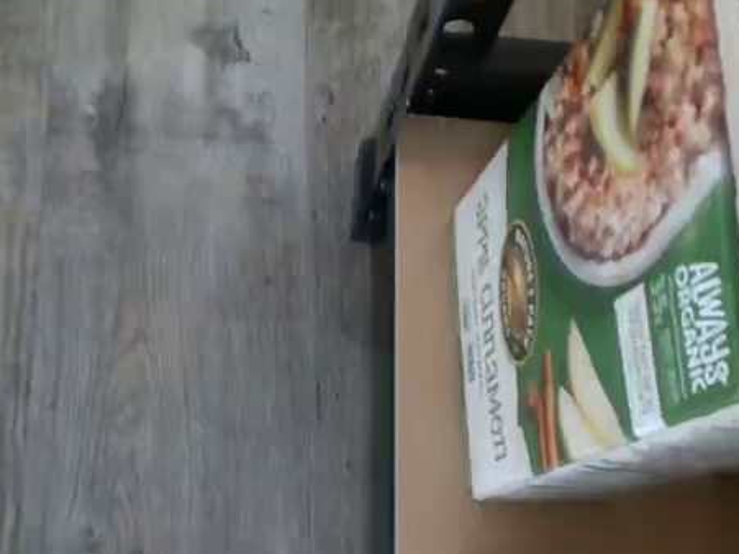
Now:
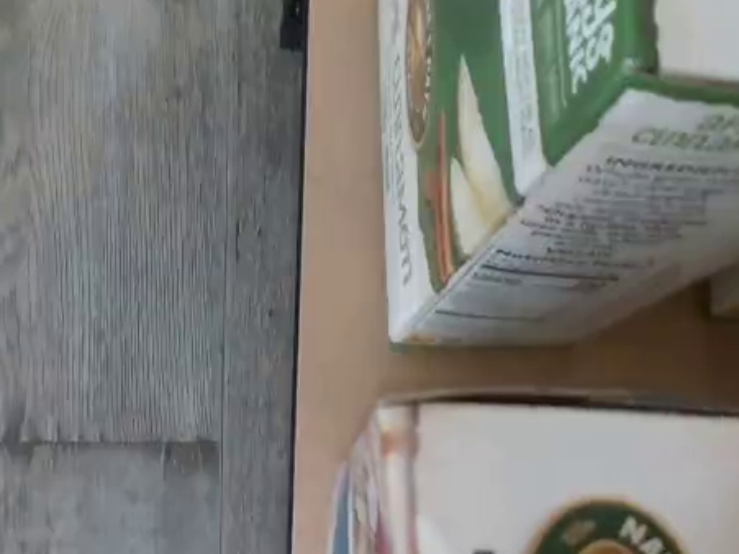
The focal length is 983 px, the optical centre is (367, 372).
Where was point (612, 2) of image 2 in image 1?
[725, 349]
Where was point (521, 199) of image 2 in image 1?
[637, 438]
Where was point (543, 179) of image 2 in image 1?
[659, 431]
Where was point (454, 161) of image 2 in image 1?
[563, 390]
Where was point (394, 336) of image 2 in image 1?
[479, 492]
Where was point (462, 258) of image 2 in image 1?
[570, 459]
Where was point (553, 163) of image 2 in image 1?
[669, 425]
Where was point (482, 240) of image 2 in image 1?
[594, 453]
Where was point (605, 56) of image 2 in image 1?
[722, 381]
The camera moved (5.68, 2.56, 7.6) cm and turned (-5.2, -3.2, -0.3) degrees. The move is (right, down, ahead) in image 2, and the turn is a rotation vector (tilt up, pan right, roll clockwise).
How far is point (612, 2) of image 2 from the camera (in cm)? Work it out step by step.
Match in image 1: (725, 349)
Lens distortion: small
Without the rotation = (725, 349) rotated by (5.2, 3.2, 0.3) degrees = (791, 260)
Parallax in y = 260 - 2 = 258 px
Pixels from centre = 260 - 372 = -112 px
Depth = (focal length * move down - pixels from centre * move ahead) / parallax = (983 * 2.56 - (-112) * 7.6) / 258 = (2516.48 - (-851.2)) / 258 = 3367.68 / 258 = 13.1 cm
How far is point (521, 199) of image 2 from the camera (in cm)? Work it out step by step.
Match in image 1: (637, 438)
Lens distortion: small
Without the rotation = (637, 438) rotated by (5.2, 3.2, 0.3) degrees = (696, 351)
Parallax in x = 696 - 521 = 175 px
Pixels from centre = 696 - 367 = 329 px
Depth = (focal length * move right - pixels from centre * move ahead) / parallax = (983 * 5.68 - 329 * 7.6) / 175 = (5583.44 - 2500.4) / 175 = 3083.04 / 175 = 17.6 cm
